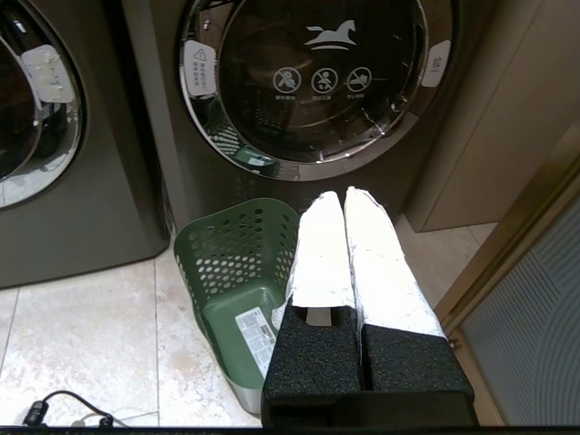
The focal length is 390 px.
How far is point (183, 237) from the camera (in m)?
0.80
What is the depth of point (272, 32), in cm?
65.8
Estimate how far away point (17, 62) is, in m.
0.61
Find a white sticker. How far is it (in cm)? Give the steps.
Location: (438, 52)
Edges: (430, 87), (441, 41)
Size in pixels = sqrt((441 - 430)^2 + (87 - 41)^2) = 47 px
True size: about 9.0 cm
Depth = focal length * true size / size in pixels = 390 * 9.0 / 47 = 74.7 cm
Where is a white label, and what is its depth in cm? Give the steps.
Location: (41, 59)
Edges: (36, 47), (59, 102)
Size in pixels = sqrt((59 - 36)^2 + (102 - 47)^2) = 60 px
True size: about 9.4 cm
Depth = focal length * true size / size in pixels = 390 * 9.4 / 60 = 61.1 cm
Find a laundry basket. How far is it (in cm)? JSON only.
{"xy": [234, 246], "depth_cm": 93.0}
